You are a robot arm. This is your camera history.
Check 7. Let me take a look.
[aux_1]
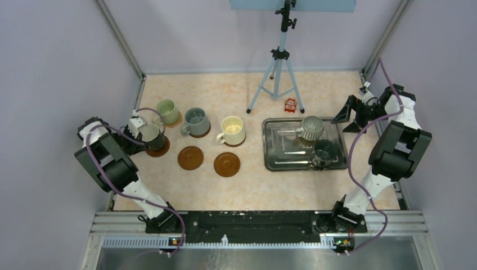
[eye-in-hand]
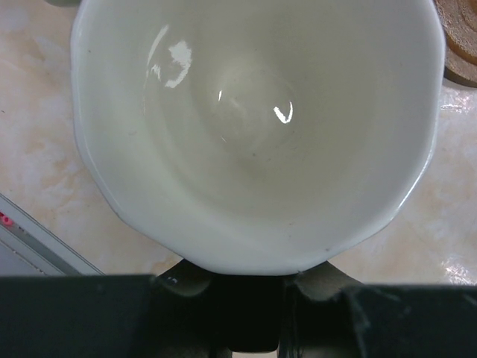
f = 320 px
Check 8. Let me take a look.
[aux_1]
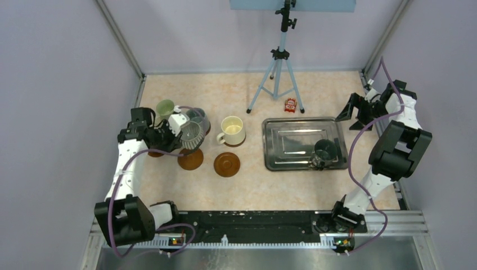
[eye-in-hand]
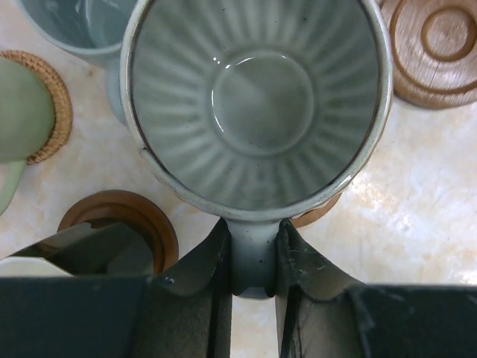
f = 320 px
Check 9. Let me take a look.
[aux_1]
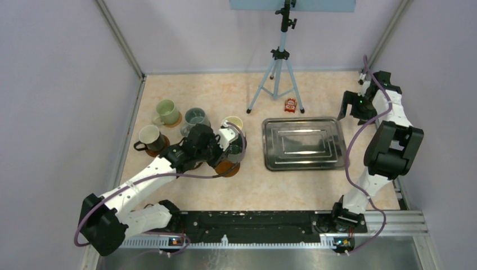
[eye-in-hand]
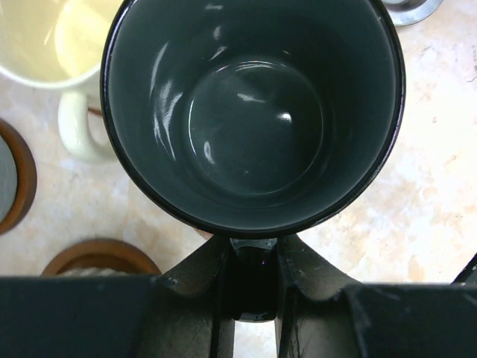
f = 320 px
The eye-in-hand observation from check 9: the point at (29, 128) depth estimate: 27.2 centimeters
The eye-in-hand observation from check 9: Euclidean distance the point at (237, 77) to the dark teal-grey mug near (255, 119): 1.9 centimeters
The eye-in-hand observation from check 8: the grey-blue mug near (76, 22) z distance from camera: 22.8 centimeters
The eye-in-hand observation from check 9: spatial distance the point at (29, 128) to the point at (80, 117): 12.1 centimeters
